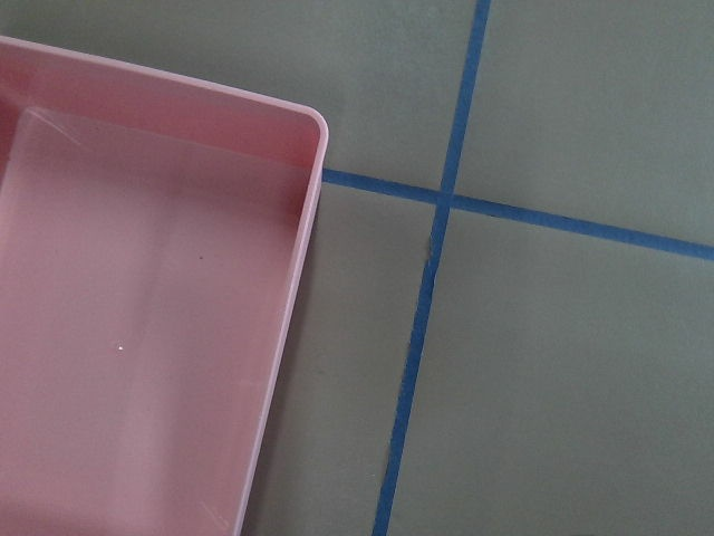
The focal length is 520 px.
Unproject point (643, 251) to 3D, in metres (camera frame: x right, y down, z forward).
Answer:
(0.207, -0.011, 0.376)

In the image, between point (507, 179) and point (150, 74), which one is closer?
point (150, 74)

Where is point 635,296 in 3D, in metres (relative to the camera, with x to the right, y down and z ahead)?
(0.201, 0.022, 0.374)

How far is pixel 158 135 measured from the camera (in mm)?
374

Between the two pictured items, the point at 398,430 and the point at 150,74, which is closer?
the point at 150,74

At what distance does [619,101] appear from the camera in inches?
15.00

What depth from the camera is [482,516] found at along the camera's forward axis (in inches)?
14.38

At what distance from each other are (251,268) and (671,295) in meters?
0.304

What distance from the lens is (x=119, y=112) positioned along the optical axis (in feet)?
1.142

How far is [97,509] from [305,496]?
0.146m

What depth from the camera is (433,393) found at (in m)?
0.369

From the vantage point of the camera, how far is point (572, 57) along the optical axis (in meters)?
0.382

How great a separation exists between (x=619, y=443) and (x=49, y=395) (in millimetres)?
407

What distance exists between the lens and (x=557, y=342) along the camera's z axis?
0.372 metres

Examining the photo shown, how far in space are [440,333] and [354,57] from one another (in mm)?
212

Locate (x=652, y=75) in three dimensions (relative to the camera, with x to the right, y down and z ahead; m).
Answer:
(0.218, -0.142, 0.382)

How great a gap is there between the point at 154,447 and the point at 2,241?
0.183 meters

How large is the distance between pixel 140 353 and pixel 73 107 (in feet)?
0.586

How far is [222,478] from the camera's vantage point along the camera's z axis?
36.3 centimetres

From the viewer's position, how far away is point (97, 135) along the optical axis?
0.374m

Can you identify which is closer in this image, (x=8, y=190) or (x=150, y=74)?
(x=150, y=74)
